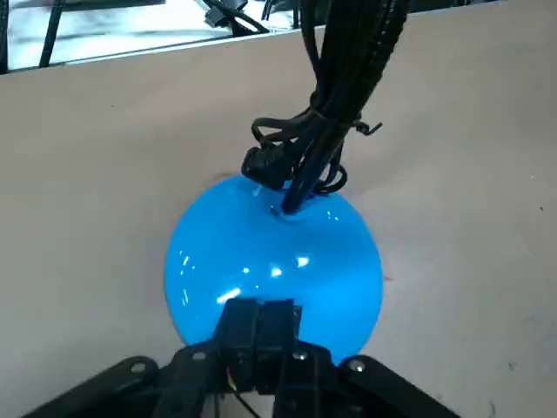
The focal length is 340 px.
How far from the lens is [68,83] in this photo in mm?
243

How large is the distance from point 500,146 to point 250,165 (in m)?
0.26

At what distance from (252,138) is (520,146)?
25.5 cm

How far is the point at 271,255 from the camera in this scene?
0.697 feet

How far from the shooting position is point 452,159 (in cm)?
29.1

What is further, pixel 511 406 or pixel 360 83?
pixel 511 406

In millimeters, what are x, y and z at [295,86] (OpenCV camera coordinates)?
(12, -107, 287)

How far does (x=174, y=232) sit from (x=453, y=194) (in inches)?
8.71

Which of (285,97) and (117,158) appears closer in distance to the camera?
(117,158)

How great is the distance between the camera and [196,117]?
0.25 metres

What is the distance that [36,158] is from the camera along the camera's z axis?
0.22 meters

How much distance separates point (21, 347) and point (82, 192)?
3.64 inches

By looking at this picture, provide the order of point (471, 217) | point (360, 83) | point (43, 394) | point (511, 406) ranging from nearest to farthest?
1. point (360, 83)
2. point (43, 394)
3. point (511, 406)
4. point (471, 217)

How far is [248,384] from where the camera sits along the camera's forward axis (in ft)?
0.36

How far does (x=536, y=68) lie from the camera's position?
37.0 cm

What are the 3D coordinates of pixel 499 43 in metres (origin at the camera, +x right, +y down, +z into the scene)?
(0.244, -0.189, 0.374)

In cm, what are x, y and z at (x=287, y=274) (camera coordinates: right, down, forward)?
(0.4, 3.9, 21.3)

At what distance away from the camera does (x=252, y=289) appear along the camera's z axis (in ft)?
0.68

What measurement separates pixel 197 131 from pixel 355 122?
14.9cm

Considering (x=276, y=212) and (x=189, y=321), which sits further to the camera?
(x=276, y=212)

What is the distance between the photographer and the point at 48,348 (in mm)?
179

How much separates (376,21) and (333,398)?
0.11 metres

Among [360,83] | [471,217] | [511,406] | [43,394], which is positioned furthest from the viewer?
[471,217]
